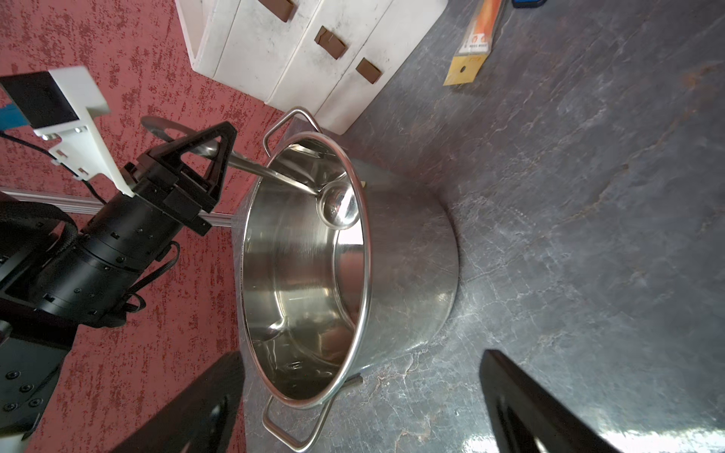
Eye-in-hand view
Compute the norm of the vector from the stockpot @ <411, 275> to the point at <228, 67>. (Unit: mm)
approx. 342 millimetres

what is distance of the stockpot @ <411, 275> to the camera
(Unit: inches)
approx. 9 inches

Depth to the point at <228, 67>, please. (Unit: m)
approx. 0.34 metres

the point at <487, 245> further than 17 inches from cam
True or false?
false

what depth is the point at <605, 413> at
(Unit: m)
approx. 0.21 metres

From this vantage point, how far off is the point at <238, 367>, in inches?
approx. 4 inches

